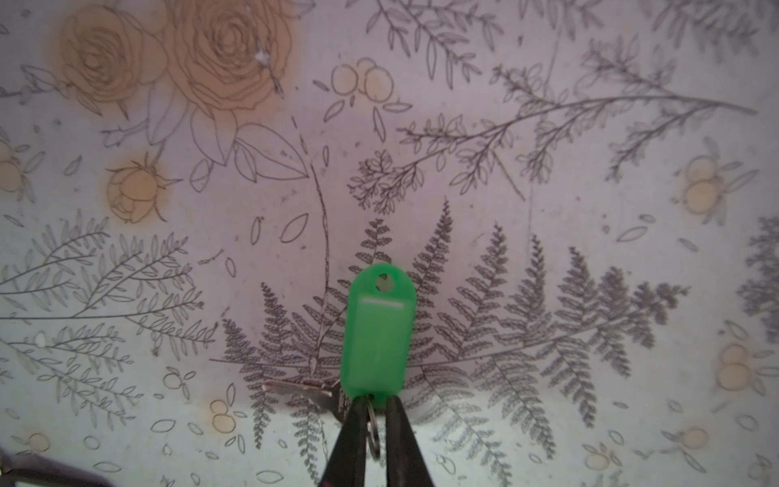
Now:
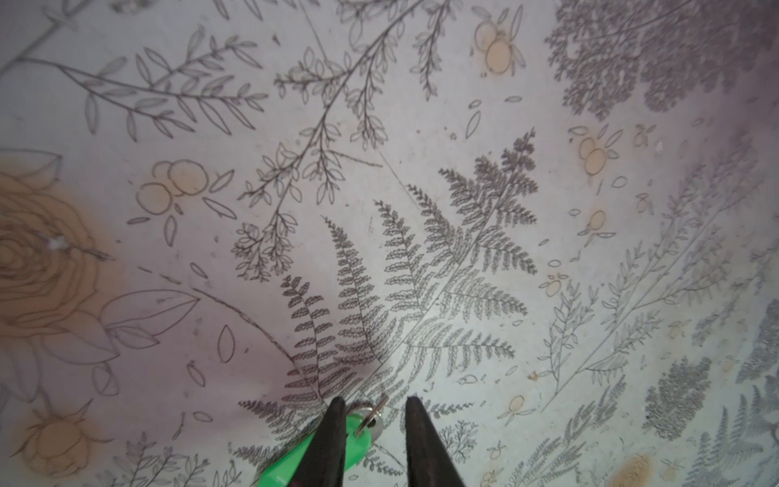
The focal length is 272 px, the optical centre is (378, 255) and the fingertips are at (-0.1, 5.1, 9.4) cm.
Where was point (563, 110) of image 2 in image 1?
[734, 297]
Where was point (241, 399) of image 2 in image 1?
[266, 282]
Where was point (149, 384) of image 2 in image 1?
[223, 206]
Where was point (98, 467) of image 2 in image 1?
[140, 232]
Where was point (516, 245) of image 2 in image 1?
[591, 381]
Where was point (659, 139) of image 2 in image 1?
out of view
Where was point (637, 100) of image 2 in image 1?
out of view
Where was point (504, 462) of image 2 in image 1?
out of view
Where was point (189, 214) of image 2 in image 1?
[355, 110]
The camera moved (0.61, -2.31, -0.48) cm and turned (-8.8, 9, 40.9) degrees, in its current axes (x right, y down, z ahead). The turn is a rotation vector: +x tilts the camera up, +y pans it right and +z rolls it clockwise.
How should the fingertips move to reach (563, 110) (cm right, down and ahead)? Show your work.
Match in image 1: (734, 297)
Lens distortion: small, but non-square pixels can throw off triangulation
Depth by eye ≈ 10.5 cm
Right of the camera ≈ 7.2 cm
Down from the camera ≈ -5.3 cm
Offset = (right, down, depth) − fingertips = (7.2, -5.3, 10.5) − (-0.1, 5.1, 9.4) = (7.3, -10.4, 1.1) cm
Is that point where the fingertips would close? no
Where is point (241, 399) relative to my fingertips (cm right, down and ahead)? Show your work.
Match in image 1: (266, 282)
Lens distortion: small, but non-square pixels can throw off triangulation
Depth by eye ≈ 9.6 cm
Right of the camera ≈ -4.8 cm
Down from the camera ≈ 4.7 cm
Offset = (right, down, depth) − fingertips = (-4.8, 4.7, 9.6) − (-0.1, 5.1, 9.4) = (-4.7, -0.4, 0.2) cm
Is that point where the fingertips would close? maybe
